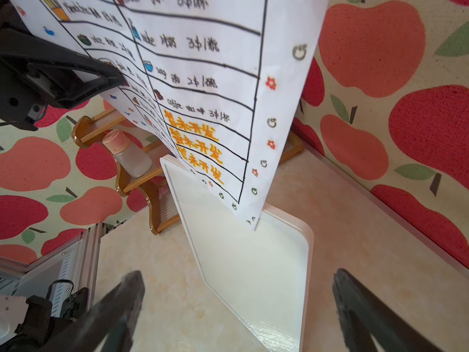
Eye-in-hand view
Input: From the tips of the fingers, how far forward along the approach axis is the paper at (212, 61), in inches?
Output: 2.1 inches
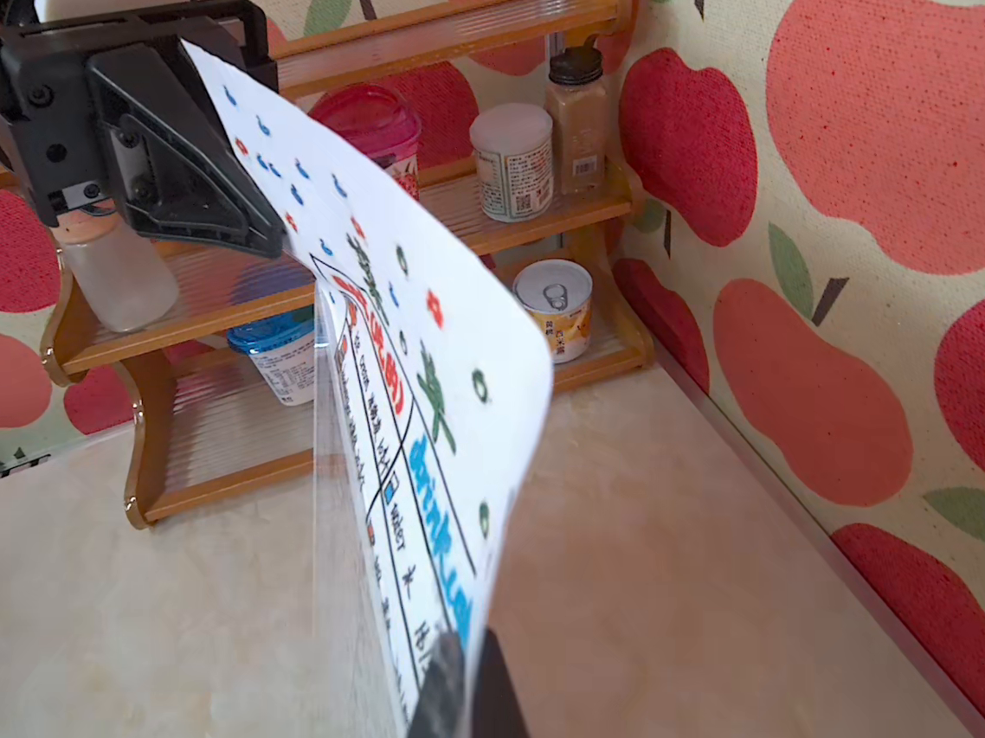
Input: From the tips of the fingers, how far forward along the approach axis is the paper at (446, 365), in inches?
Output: 1.1 inches
